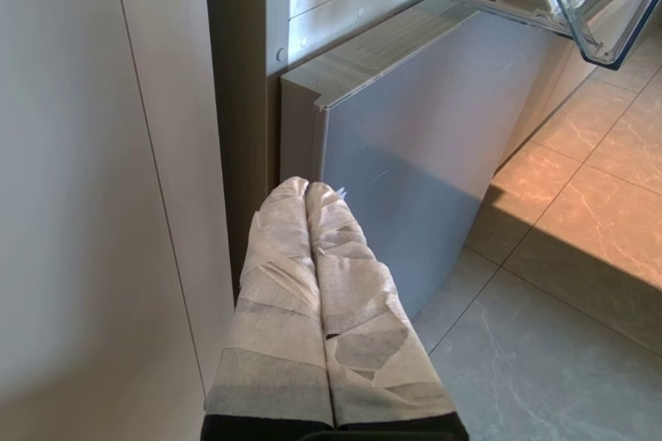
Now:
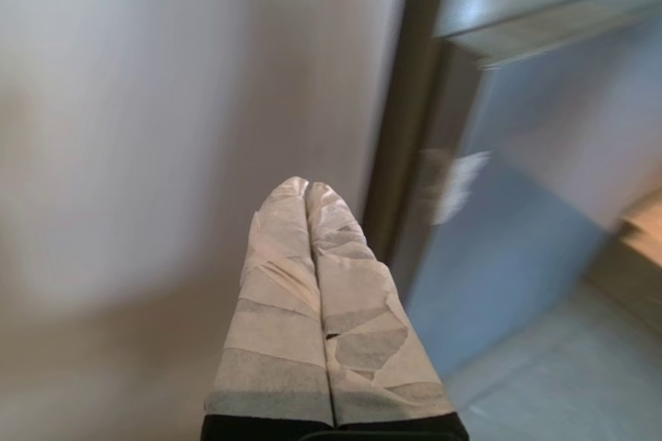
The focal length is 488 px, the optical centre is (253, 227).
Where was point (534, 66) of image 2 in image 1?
[373, 92]
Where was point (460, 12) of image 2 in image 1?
[290, 43]
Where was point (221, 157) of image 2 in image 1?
[39, 262]
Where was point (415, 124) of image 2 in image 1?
[268, 165]
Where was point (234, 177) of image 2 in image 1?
[65, 276]
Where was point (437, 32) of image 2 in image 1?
[271, 68]
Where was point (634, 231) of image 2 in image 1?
[501, 194]
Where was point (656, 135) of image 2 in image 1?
[500, 117]
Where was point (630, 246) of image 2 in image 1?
[499, 209]
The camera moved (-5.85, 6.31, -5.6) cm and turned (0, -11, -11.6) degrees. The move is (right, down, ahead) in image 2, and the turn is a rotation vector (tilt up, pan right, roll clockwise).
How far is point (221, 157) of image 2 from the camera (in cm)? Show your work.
In image 1: (39, 262)
Lens distortion: small
With the camera's turn undone = (39, 262) rotated by (0, 11, 11.6) degrees = (140, 228)
Disparity in x = 140 − 221 = -81 px
Pixels from centre = 140 − 253 = -113 px
Depth = (focal length × move right − pixels from centre × move ahead) ÷ disparity = (488 × (-5.85) − (-113) × (-5.6)) ÷ (-81) = (-2854.8 − 632.8) ÷ (-81) = -3487.6 ÷ (-81) = 43.1 cm
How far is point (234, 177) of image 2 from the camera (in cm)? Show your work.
In image 1: (65, 276)
Lens distortion: small
With the camera's turn undone = (65, 276) rotated by (0, 11, 11.6) degrees = (160, 246)
Disparity in x = 160 − 234 = -74 px
Pixels from centre = 160 − 253 = -93 px
Depth = (focal length × move right − pixels from centre × move ahead) ÷ disparity = (488 × (-5.85) − (-93) × (-5.6)) ÷ (-74) = (-2854.8 − 520.8) ÷ (-74) = -3375.6 ÷ (-74) = 45.6 cm
